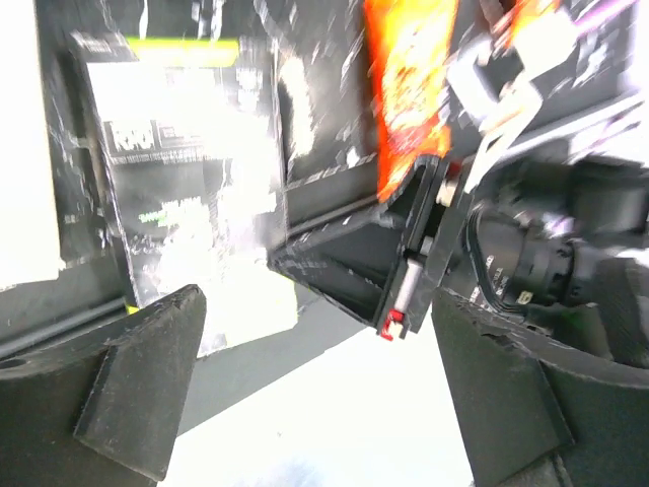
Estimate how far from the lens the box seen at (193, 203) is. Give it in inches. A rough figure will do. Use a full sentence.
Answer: The box seen at (193, 203) lies at roughly 9 inches from the camera.
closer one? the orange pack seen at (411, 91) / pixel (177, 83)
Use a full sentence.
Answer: When the orange pack seen at (411, 91) and pixel (177, 83) are compared by distance to the camera, the closer is pixel (177, 83).
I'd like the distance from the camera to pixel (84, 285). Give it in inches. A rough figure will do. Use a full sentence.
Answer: Measured from the camera, pixel (84, 285) is 10 inches away.
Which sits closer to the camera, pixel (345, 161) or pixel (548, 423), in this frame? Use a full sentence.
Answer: Comparing pixel (345, 161) and pixel (548, 423), the smaller distance from the camera belongs to pixel (548, 423).
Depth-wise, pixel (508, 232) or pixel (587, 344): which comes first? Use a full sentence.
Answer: Between pixel (508, 232) and pixel (587, 344), the one closer to the camera is pixel (587, 344).
